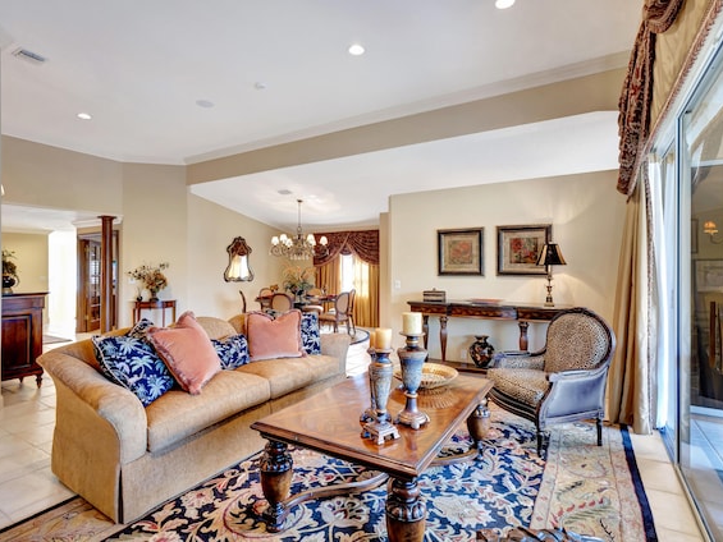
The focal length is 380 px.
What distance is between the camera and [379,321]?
329 inches

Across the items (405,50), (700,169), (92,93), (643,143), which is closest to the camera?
(700,169)

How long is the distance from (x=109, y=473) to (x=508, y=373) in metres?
2.76

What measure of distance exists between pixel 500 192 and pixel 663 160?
2.14 m

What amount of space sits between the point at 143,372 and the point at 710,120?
345 cm

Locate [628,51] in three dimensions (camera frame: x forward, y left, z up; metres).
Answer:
(3.10, -2.15, 1.76)

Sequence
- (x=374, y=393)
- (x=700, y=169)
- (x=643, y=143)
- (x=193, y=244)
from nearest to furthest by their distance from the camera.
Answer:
(x=374, y=393), (x=700, y=169), (x=643, y=143), (x=193, y=244)

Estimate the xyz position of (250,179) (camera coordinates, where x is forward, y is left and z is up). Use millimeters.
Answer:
(6023, 1749, 1434)

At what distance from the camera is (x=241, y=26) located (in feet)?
9.44

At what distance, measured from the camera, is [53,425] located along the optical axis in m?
3.24

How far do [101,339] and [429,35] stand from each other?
3126 millimetres

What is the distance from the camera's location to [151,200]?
252 inches

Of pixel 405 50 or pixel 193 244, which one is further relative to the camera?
pixel 193 244

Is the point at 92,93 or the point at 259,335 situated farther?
the point at 92,93

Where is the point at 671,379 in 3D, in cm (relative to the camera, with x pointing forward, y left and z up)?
(296, -238, -83)

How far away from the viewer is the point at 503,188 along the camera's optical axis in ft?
16.5

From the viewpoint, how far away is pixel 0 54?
3377 mm

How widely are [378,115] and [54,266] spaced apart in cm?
926

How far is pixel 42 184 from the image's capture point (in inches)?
216

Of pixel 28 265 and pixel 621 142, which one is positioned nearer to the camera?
pixel 621 142

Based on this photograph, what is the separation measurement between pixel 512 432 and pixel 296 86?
3.72 metres

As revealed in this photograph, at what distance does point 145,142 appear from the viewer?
5528mm

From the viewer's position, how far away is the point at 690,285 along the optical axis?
241cm
